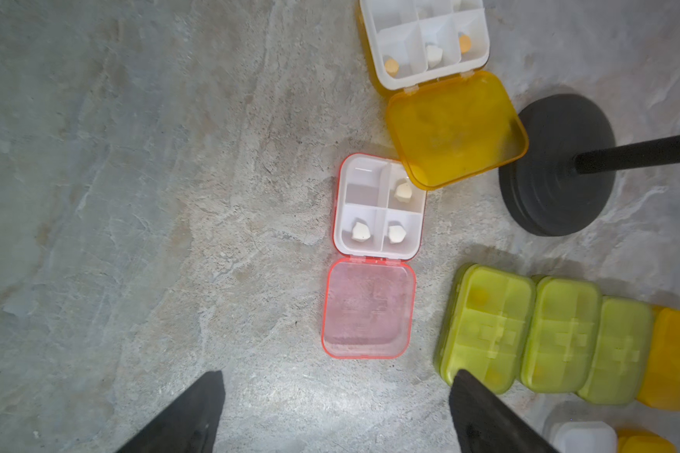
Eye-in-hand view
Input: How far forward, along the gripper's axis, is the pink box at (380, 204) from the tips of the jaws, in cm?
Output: 11.7 cm
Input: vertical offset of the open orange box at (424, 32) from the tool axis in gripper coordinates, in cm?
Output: Up by 12.2 cm
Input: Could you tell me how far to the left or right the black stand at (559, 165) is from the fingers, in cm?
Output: Right by 18.3 cm
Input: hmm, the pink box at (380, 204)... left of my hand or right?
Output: Right
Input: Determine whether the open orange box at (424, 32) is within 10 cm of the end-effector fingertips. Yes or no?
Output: No
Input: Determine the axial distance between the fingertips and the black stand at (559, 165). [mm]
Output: 152 mm
